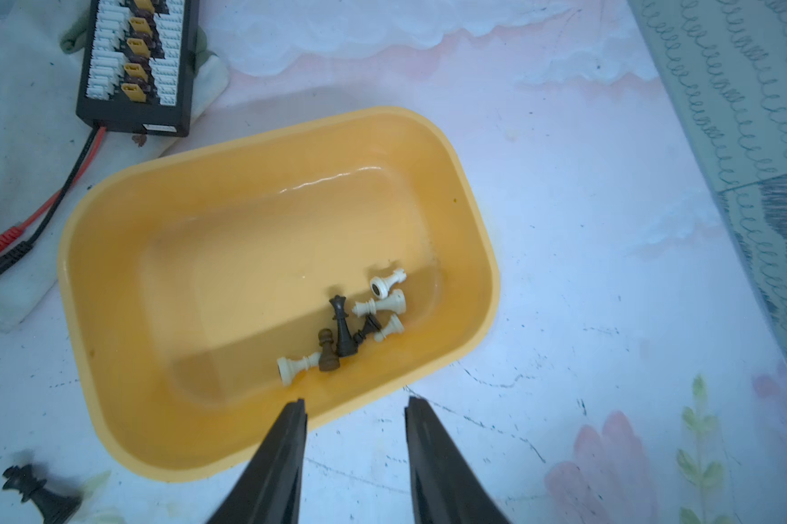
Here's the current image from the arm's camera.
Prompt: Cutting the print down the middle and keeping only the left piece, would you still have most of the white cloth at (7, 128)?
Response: Yes.

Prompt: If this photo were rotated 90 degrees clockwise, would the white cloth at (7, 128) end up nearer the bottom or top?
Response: Top.

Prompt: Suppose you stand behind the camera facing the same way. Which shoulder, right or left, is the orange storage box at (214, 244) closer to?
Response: Left.

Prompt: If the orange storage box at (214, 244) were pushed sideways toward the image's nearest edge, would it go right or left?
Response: Left.

